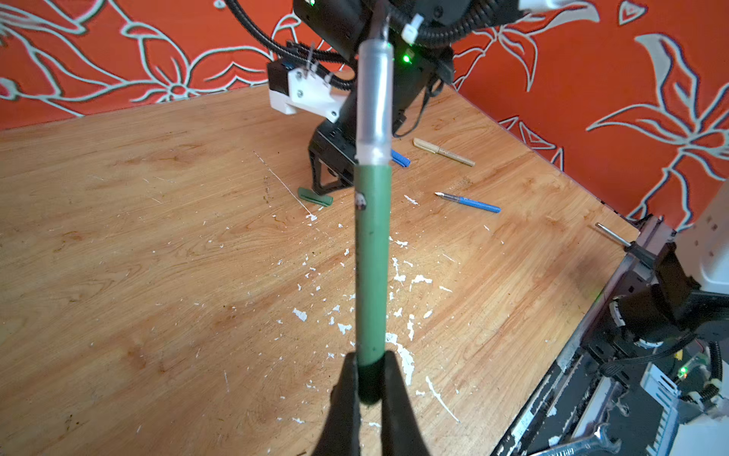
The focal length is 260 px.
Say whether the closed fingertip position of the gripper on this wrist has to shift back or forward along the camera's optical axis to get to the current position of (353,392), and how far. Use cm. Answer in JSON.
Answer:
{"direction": "back", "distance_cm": 2.2}

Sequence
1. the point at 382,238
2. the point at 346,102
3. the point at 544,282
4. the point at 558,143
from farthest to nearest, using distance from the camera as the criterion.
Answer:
the point at 558,143
the point at 544,282
the point at 346,102
the point at 382,238

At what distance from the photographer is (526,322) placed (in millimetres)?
361

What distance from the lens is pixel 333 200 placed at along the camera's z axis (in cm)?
42.8

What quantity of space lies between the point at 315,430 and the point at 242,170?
1.192ft

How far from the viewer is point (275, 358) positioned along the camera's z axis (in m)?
0.286

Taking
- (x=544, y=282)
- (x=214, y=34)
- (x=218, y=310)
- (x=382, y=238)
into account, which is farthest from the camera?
(x=214, y=34)

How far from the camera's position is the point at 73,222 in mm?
335

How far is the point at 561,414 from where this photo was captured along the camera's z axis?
30.6 centimetres

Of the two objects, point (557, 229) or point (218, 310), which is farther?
point (557, 229)

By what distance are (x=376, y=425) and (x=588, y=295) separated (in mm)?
376

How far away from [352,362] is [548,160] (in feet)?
2.581

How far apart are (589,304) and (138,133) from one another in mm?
782

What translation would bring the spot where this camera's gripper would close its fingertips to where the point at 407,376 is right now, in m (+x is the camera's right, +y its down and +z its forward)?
(0.044, 0.120, 0.204)

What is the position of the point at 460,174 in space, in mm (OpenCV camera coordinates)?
(183, -84, 521)

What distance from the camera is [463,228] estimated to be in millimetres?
440

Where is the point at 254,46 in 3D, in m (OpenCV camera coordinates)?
(-0.252, -0.349, 0.554)

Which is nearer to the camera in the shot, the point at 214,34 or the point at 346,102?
the point at 346,102

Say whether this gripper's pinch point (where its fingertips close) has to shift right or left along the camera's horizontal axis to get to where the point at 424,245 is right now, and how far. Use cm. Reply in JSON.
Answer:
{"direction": "right", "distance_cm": 8.7}

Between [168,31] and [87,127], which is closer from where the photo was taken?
[87,127]

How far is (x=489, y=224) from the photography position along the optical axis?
457 mm

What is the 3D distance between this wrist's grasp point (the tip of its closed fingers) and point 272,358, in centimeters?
24.0

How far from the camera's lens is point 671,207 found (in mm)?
530

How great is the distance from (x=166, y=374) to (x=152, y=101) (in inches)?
19.59

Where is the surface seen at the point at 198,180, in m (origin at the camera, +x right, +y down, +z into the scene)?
(-0.274, -0.057, 0.406)

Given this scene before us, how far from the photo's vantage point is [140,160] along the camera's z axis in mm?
408

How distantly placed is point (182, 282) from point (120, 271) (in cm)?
7.4
